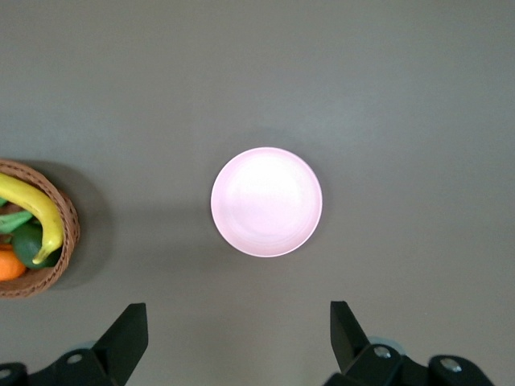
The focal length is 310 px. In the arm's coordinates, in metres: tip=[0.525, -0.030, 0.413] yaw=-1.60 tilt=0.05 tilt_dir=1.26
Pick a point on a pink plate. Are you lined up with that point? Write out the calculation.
Pink plate: at (267, 192)
Spot straight below the gripper: (263, 204)
Gap right in the image ≈ 0.008 m
Gap up in the image ≈ 0.021 m
Image right, in the arm's axes = (cos(yaw), sin(yaw)) = (cos(-1.60), sin(-1.60)) = (-0.029, -1.000)
Image up, in the arm's axes = (-sin(yaw), cos(yaw)) = (1.000, -0.029)
Move = gap right · image right + gap up · image up = 0.008 · (-0.029, -1.000) + 0.021 · (1.000, -0.029) = (0.021, -0.009) m
Target = tip + move = (0.525, -0.030) + (0.021, -0.009) = (0.546, -0.039) m
Length of the move = √(0.021² + (-0.009)²) = 0.023 m
Lined up (within 0.02 m)? 0.023 ≥ 0.02, so no
